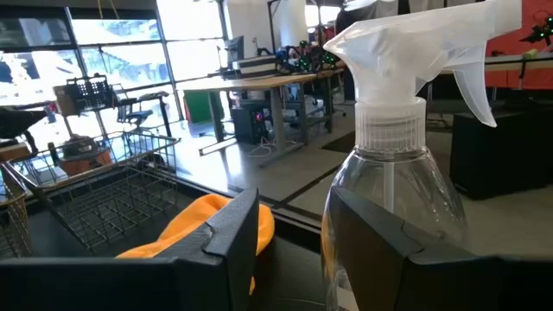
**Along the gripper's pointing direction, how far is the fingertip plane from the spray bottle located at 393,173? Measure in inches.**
Around 1.1 inches to go.

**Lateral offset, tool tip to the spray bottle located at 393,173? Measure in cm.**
Roughly 4.7 centimetres right for the spray bottle located at 393,173.

